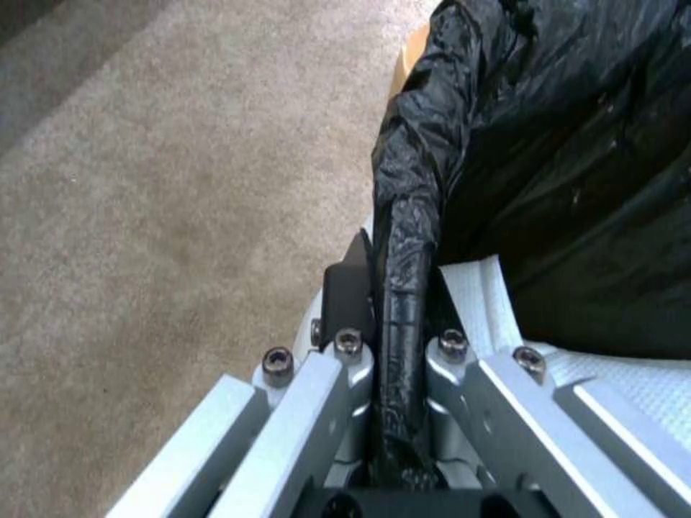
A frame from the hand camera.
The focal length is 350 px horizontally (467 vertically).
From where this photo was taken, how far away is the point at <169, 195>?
approx. 44.7 centimetres
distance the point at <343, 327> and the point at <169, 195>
approx. 41.5 centimetres
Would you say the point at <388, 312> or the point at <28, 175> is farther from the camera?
the point at <28, 175>
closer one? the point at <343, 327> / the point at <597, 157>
the point at <343, 327>
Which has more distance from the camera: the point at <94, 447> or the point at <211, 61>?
the point at <211, 61>
